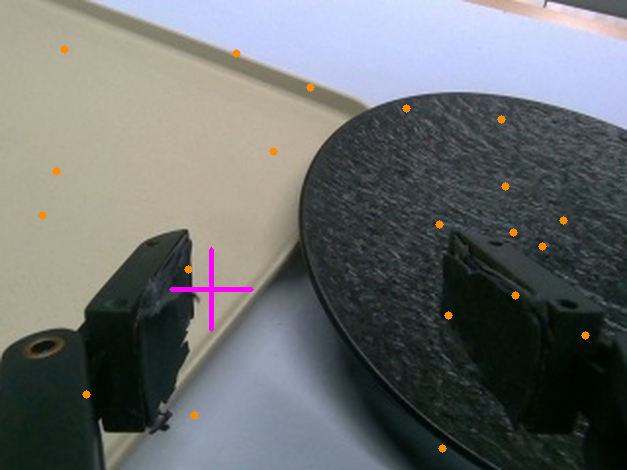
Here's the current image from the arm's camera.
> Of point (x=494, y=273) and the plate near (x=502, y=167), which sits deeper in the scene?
plate near (x=502, y=167)
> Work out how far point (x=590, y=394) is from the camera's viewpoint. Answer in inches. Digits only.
2.8
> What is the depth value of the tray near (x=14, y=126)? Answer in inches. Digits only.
9.2
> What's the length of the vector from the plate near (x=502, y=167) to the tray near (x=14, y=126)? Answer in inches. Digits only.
10.8
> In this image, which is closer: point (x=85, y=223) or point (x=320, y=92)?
point (x=85, y=223)
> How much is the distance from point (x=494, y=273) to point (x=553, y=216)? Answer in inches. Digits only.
6.1
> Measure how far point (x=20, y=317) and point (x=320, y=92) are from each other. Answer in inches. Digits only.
8.0
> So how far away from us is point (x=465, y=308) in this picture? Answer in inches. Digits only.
3.8
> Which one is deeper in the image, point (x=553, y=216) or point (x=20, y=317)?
point (x=553, y=216)
